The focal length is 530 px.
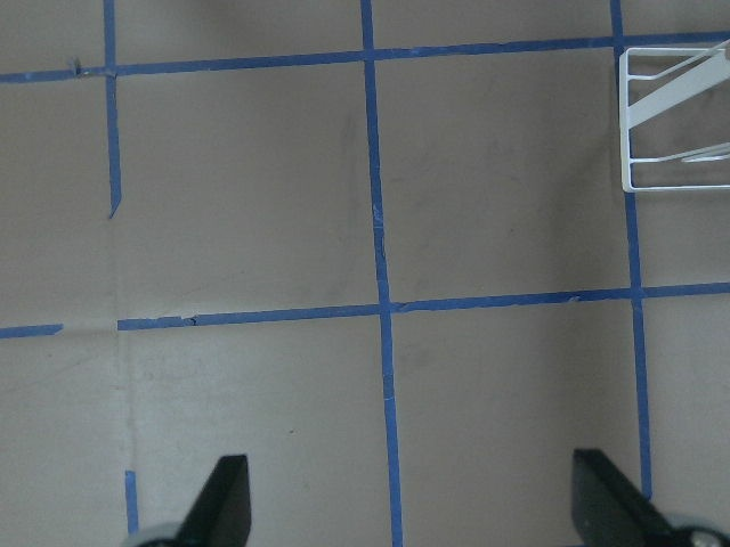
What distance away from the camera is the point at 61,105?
1.619 feet

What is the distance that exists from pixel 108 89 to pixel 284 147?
0.174 meters

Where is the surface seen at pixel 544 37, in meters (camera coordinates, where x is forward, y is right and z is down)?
(0.498, 0.164, -0.221)

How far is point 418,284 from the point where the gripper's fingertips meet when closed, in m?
0.342

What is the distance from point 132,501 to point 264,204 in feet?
1.001

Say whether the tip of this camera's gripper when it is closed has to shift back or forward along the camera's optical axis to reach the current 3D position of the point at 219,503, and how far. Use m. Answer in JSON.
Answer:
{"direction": "back", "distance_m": 0.040}

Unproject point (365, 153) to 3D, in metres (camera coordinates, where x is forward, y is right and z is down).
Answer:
(0.496, -0.006, -0.110)

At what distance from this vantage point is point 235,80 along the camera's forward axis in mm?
495

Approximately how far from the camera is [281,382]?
49.5 centimetres

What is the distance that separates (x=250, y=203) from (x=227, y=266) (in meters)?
0.063

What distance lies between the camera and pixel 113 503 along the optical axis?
0.493 m

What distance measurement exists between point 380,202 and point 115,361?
0.290 meters

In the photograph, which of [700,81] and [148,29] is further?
[148,29]

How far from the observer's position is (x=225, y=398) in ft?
1.622

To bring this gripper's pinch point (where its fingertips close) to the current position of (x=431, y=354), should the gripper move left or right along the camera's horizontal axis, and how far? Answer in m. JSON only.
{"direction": "right", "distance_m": 0.046}

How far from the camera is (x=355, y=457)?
495 mm

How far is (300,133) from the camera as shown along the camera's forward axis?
49.6cm

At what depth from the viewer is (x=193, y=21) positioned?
496 mm

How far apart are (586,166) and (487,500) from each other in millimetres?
329

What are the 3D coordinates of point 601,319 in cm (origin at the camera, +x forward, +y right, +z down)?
(49.8, 21.7, 4.7)

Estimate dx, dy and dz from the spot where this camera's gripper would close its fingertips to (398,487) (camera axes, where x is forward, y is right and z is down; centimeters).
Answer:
(33.6, 1.5, 14.4)

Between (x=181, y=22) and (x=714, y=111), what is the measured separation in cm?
51.2

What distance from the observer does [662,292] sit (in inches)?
19.63

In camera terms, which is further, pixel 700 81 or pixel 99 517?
pixel 99 517
